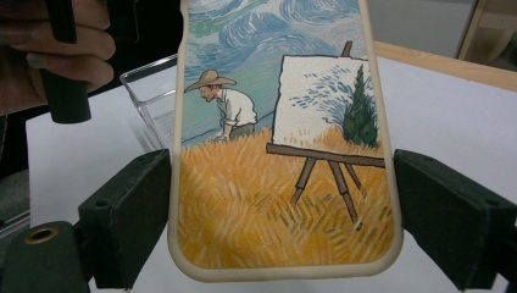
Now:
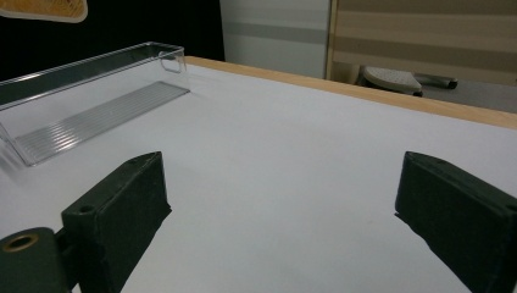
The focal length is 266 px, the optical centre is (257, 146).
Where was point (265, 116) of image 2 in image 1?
[423, 123]
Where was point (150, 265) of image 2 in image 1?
out of view
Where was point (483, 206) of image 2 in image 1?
on the gripper
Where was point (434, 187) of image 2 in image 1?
on the gripper
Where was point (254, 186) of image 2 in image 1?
hidden
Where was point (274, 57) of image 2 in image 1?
[394, 20]
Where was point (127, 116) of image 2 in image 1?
hidden
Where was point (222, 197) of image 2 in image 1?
hidden
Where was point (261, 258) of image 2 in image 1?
out of view
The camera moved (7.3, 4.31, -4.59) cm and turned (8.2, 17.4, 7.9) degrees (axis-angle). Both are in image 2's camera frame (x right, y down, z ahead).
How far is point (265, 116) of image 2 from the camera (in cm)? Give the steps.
Same point in image 1: (423, 123)
Lens distortion: small
Corrected for the turn = (423, 123) rotated by (-8.2, -17.4, -7.9) degrees = (324, 147)
Disparity in x = 324 - 265 = 59 px
Pixels from centre = 324 - 257 = 67 px
Depth = (focal length × move right - pixels from centre × move ahead) / disparity = (266 × 7.3 - 67 × (-4.59)) / 59 = (1941.8 - (-307.53)) / 59 = 2249.33 / 59 = 38.1 cm
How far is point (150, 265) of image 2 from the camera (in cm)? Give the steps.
Same point in image 1: out of view, so can't triangulate
Depth by eye ≈ 19.6 cm
